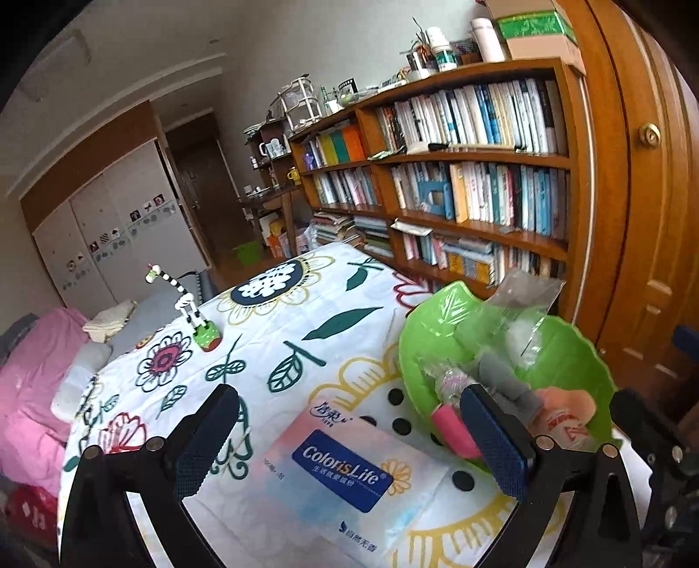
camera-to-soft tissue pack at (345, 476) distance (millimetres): 151
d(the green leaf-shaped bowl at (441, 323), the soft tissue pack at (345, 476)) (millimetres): 181
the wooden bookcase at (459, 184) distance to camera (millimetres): 769
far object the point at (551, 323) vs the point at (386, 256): point at (386, 256)
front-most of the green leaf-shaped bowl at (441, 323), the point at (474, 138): green leaf-shaped bowl at (441, 323)
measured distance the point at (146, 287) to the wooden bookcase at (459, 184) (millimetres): 3665
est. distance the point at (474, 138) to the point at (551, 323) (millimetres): 715
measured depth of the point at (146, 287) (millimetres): 2793
